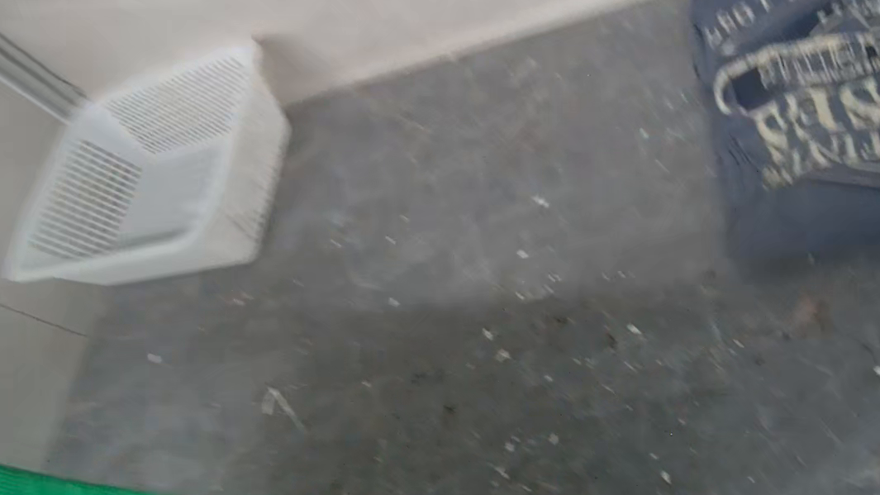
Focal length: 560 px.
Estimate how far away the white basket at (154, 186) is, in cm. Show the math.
Physical size ≈ 32.9 cm
Opposite edges: (34, 191), (284, 147)
Size in the image = sqrt((284 - 34)^2 + (191 - 147)^2) = 254 px
Distance from the camera = focal length * physical size / size in the image = 560 * 32.9 / 254 = 72.5 cm
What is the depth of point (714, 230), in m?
0.445
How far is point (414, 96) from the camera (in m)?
0.654
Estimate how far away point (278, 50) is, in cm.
71.0
